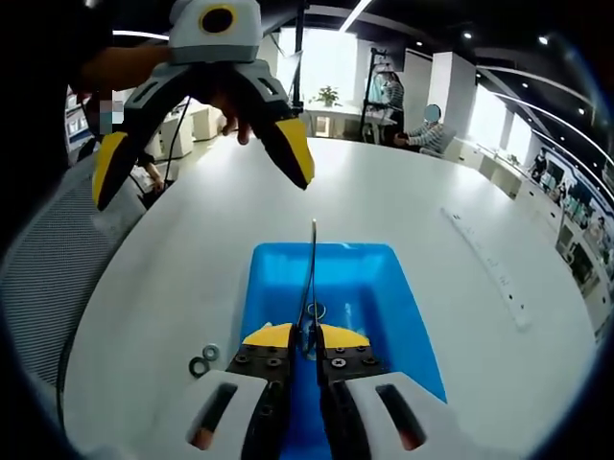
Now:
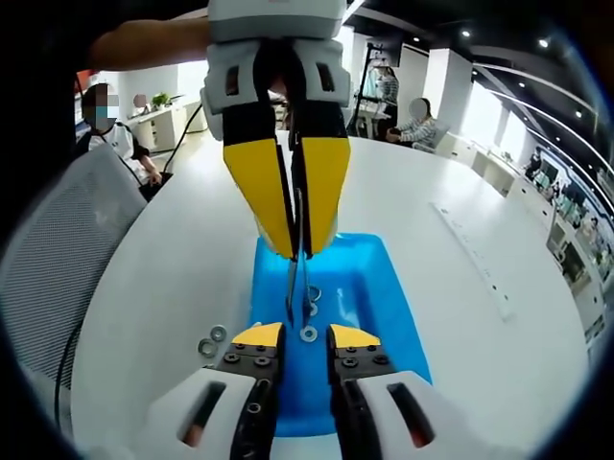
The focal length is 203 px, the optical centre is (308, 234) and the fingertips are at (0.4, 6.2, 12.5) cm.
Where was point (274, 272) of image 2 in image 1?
[275, 284]
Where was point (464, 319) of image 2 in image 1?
[480, 331]
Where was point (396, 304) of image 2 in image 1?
[410, 321]
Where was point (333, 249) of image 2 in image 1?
[340, 261]
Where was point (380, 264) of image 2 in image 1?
[391, 275]
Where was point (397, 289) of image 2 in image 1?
[411, 306]
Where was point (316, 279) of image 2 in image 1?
[321, 294]
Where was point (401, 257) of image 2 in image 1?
[413, 267]
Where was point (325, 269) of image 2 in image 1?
[332, 283]
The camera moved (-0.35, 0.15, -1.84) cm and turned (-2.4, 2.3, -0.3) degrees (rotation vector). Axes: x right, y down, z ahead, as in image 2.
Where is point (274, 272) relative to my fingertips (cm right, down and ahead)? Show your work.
In image 1: (275, 284)
Lens distortion: small
Without the rotation = (275, 284) rotated by (2.4, -2.3, 0.3) degrees = (267, 275)
Disparity in x = 267 − 274 = -7 px, too small to triangulate
Estimated depth ≈ 21.1 cm
Right of the camera ≈ -3.6 cm
Down from the camera ≈ 4.1 cm
From the fingertips = (right, down, depth) − fingertips = (-3.6, 4.1, 21.1) − (0.4, 6.2, 12.5) = (-4.0, -2.1, 8.6) cm
If I closed now, would that point be between the fingertips? no
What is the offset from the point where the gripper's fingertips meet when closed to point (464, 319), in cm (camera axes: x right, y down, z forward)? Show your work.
In image 1: (480, 331)
Lens distortion: too large to triangulate
Estimated depth ≈ 18.0 cm
Right of the camera ≈ 19.5 cm
Down from the camera ≈ 10.7 cm
From the fingertips = (right, down, depth) − fingertips = (19.5, 10.7, 18.0) − (0.4, 6.2, 12.5) = (19.1, 4.5, 5.5) cm
If I closed now, would that point be between the fingertips? no
